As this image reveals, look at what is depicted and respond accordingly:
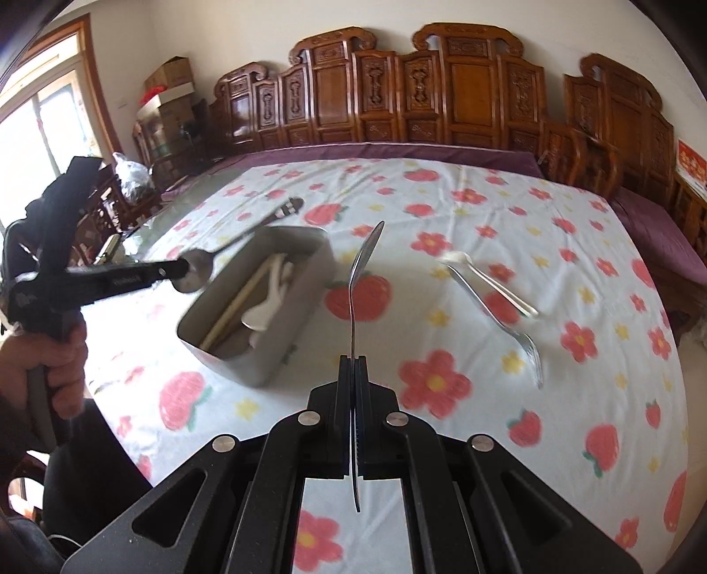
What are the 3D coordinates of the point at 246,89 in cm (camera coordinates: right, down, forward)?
(-68.1, -135.0, 128.0)

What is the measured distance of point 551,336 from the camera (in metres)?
0.240

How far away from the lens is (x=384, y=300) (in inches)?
12.49

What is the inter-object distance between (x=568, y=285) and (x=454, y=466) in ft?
1.129

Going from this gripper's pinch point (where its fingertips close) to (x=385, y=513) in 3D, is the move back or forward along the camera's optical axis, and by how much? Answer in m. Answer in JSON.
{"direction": "forward", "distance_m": 0.033}

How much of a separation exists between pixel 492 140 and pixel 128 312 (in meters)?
1.403

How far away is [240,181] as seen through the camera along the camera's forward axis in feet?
2.446

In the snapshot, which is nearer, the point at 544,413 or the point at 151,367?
the point at 544,413

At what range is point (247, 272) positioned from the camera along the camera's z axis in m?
0.366

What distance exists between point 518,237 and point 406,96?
1.071 metres

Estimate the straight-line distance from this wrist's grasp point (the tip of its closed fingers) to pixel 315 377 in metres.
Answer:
0.142

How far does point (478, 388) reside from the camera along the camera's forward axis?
0.223 metres

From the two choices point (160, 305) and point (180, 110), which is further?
point (180, 110)

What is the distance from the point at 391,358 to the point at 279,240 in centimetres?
24.0

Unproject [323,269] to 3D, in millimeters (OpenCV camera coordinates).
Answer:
(-35, -35, 332)

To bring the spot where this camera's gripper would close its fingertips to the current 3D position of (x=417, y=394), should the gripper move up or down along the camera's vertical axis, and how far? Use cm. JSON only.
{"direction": "down", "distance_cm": 5.1}

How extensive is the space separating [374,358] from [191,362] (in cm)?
22.6

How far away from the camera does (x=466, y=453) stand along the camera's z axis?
63mm

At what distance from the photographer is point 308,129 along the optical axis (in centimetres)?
130.5

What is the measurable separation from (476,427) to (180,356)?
0.351 metres

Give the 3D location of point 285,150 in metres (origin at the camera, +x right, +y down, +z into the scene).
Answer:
(-0.375, -0.834, 1.347)

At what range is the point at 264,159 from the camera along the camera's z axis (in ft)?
4.236

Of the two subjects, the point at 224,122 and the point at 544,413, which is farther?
the point at 224,122

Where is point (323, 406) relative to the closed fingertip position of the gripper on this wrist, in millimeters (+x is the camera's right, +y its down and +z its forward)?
(-11, 2, -39)

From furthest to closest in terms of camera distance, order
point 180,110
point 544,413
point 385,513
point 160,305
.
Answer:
point 180,110, point 160,305, point 544,413, point 385,513

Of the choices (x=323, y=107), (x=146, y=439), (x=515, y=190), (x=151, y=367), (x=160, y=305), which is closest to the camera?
(x=146, y=439)

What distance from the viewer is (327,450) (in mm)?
71
